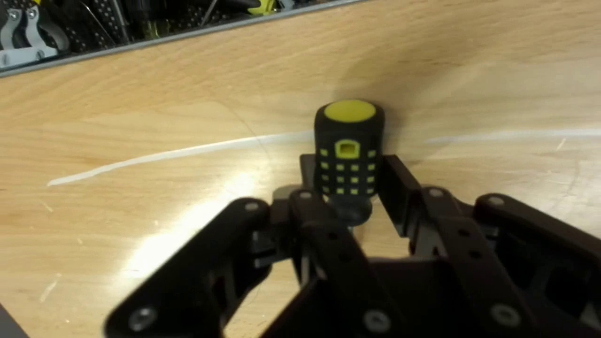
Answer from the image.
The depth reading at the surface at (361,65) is 16.3 cm.
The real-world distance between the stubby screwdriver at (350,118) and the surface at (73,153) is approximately 18.2 cm.
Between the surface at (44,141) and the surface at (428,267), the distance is 24.2 cm.
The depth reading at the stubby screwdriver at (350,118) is 15.6 cm.
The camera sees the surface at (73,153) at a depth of 22.1 cm.
